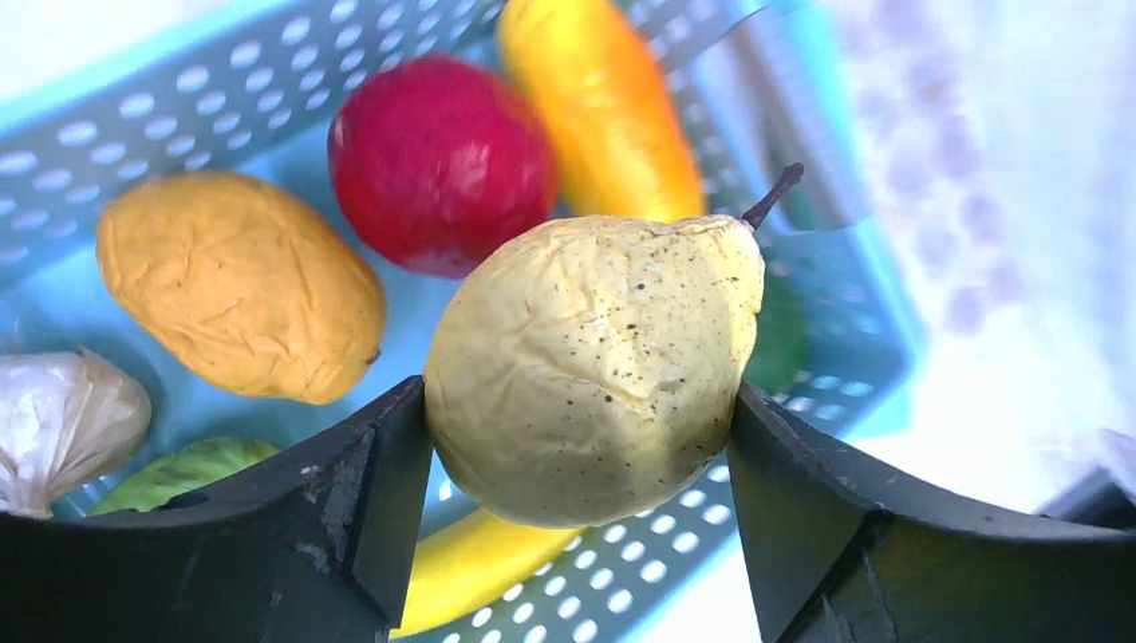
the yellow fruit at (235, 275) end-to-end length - 9 centimetres.
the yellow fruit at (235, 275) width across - 6 centimetres.
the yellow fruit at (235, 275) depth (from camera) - 16 centimetres.
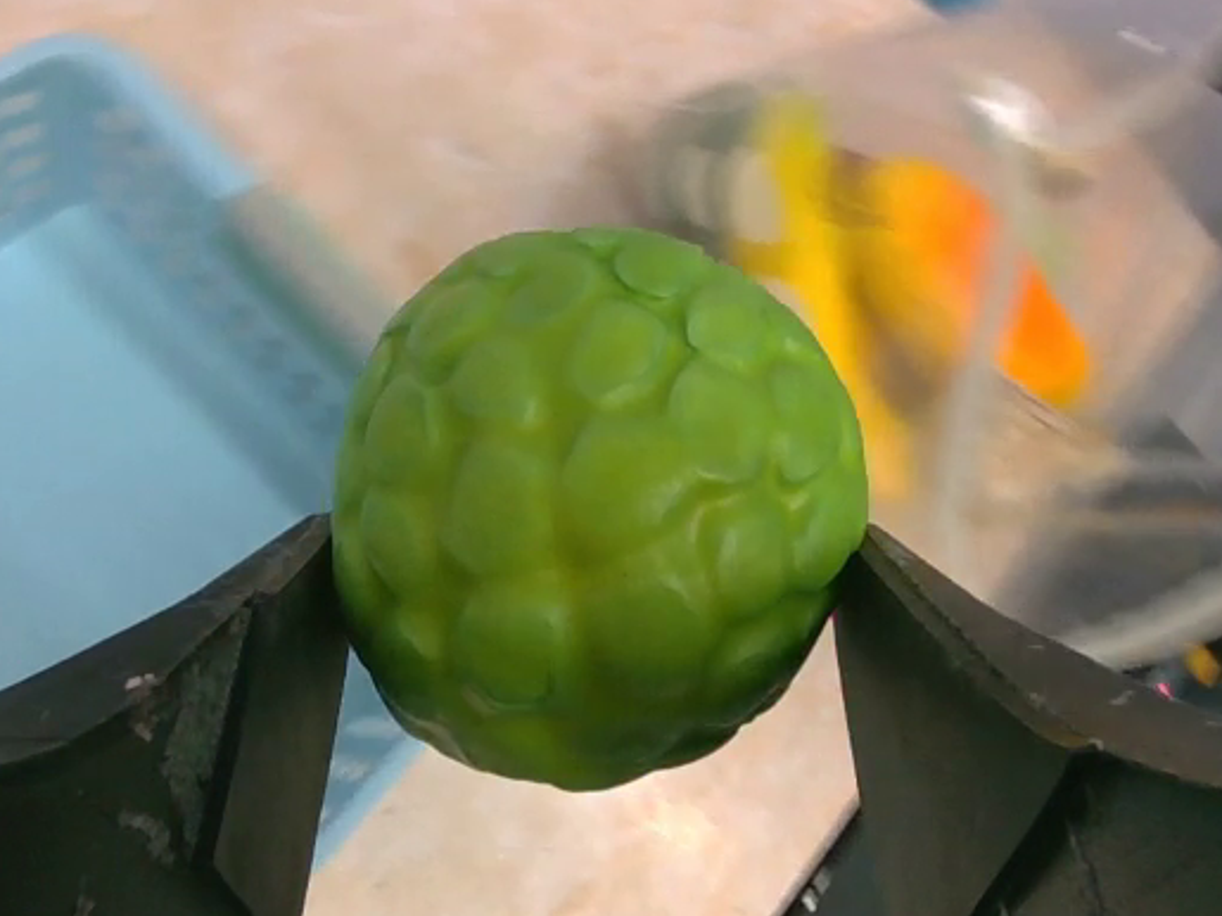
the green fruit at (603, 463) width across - 6 centimetres.
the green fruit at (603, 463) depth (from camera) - 11 centimetres.
